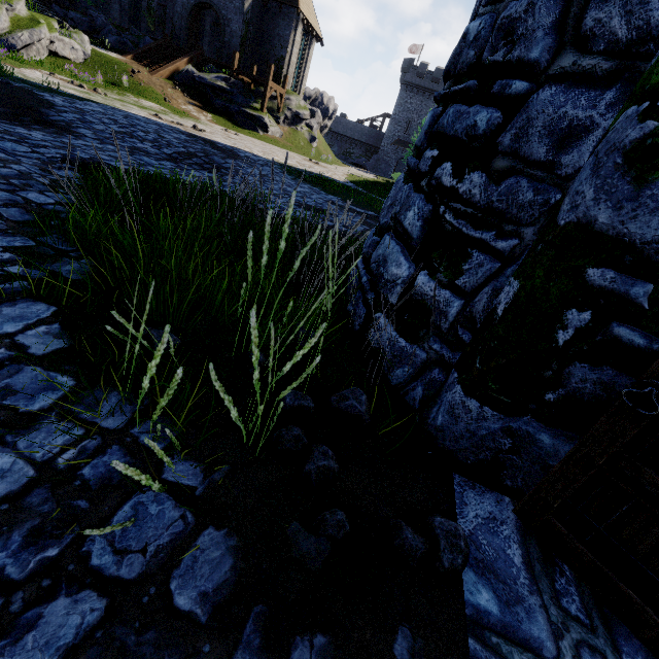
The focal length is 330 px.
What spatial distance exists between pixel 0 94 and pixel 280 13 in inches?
1172

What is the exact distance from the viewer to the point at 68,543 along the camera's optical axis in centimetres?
125

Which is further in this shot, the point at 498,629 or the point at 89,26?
the point at 89,26

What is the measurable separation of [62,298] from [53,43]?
2598 cm

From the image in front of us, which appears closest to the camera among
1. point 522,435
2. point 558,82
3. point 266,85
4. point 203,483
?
point 203,483

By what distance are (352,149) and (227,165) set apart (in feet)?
200

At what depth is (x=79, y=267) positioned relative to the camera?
114 inches

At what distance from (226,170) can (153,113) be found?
8130mm

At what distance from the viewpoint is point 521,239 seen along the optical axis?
219 cm

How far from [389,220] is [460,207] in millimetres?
1104

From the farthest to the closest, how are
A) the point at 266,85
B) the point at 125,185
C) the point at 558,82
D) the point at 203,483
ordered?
1. the point at 266,85
2. the point at 125,185
3. the point at 558,82
4. the point at 203,483

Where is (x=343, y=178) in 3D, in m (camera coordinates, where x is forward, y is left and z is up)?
(19.14, -0.81, 8.76)

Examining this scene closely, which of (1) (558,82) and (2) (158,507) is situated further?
(1) (558,82)

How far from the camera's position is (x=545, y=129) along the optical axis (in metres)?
2.13

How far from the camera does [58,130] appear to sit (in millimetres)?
7008

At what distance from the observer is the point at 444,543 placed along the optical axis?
1.65 m

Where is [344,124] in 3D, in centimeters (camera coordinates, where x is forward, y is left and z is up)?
(6100, -276, 3803)

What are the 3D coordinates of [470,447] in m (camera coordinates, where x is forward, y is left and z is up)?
(2.10, -0.89, -0.75)

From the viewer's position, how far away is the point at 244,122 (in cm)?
2547

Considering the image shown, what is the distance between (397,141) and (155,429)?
65541 millimetres

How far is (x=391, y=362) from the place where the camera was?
2.93 metres

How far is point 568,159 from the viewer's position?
6.65 feet

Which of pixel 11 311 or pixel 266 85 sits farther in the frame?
pixel 266 85
